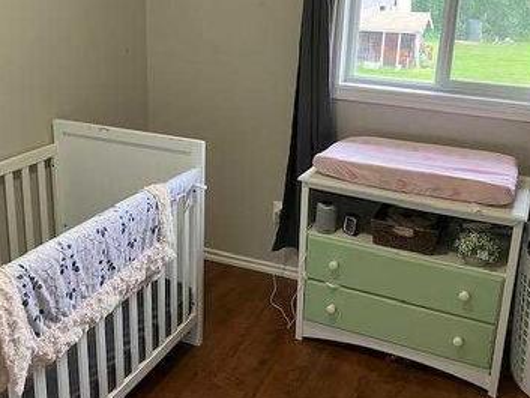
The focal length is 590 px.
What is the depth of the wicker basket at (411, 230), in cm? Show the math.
Endpoints: (370, 223), (441, 236)
Physical size ≈ 26.9 cm
Size in the image = √((441 - 370)² + (236 - 223)²) = 72 px
Depth = focal length × physical size / size in the image = 590 × 26.9 / 72 = 220.4 cm
